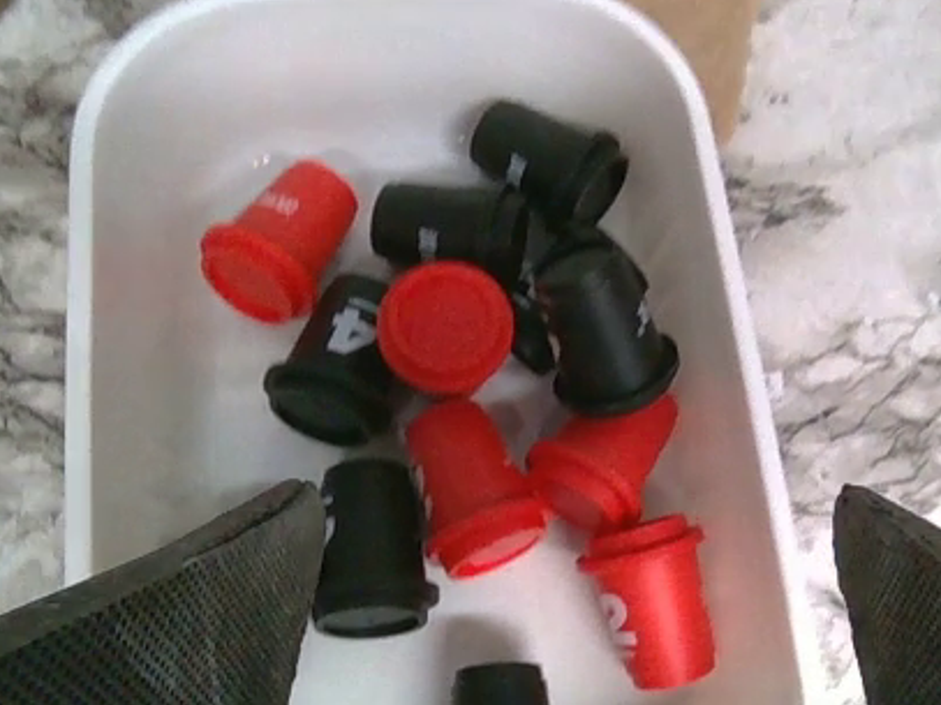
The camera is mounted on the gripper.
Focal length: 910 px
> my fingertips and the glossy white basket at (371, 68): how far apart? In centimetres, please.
17.6 centimetres
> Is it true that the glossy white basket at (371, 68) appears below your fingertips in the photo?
no
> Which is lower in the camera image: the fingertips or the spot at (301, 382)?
the fingertips
